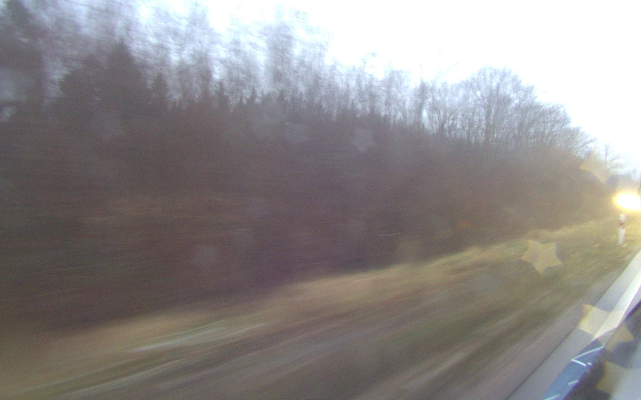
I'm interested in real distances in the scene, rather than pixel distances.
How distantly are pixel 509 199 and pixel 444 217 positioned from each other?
809cm

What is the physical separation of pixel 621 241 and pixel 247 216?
44.8 ft

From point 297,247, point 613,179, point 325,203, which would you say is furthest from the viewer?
point 613,179

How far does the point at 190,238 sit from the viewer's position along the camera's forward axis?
6.06 m

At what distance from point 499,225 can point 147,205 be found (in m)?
14.5

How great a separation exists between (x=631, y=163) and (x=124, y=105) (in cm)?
6513

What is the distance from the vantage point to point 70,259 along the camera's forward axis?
211 inches

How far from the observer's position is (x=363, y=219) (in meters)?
9.76

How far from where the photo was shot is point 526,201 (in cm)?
2135

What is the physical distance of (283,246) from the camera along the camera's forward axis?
26.0 feet

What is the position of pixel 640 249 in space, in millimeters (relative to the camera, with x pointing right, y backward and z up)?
(10168, -10390, -1612)

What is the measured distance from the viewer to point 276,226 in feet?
25.7

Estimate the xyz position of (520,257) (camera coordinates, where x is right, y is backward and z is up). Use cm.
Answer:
(570, -922, -163)

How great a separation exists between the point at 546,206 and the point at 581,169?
12.7 metres

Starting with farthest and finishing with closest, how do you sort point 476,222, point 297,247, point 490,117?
point 490,117 → point 476,222 → point 297,247

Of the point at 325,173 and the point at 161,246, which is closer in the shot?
the point at 161,246

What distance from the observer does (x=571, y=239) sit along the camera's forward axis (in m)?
13.2

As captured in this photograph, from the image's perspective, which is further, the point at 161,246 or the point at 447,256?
the point at 447,256

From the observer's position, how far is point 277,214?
7737 millimetres

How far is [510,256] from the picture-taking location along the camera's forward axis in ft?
29.4

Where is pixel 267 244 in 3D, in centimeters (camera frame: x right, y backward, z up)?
(-109, -745, -104)

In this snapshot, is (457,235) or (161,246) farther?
(457,235)

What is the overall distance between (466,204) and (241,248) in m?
9.31
